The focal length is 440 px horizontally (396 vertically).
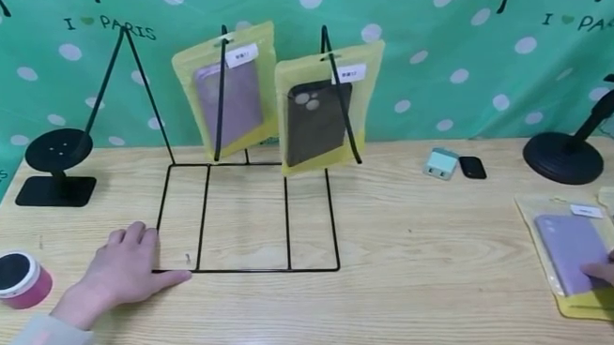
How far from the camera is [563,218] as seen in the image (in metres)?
0.657

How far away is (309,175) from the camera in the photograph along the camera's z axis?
0.694 metres

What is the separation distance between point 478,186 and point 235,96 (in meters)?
0.410

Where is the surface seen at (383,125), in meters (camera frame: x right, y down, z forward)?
(0.121, -0.085, 0.725)

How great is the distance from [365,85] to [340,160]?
127 millimetres

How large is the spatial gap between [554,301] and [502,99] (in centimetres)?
32.8

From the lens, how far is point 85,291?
437mm

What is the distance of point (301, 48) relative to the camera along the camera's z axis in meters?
0.562

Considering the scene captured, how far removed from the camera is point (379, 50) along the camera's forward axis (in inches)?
18.90

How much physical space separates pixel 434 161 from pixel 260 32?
1.201 feet

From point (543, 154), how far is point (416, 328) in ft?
1.242

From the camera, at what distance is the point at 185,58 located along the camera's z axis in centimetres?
45.2

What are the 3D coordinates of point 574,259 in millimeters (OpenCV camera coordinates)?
(345, 125, 611)

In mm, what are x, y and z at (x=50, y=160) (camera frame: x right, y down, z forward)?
(-357, -19, 573)

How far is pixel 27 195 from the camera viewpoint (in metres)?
0.634

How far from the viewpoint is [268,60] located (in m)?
0.515

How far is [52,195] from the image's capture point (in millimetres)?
640

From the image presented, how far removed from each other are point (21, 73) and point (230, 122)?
30.6cm
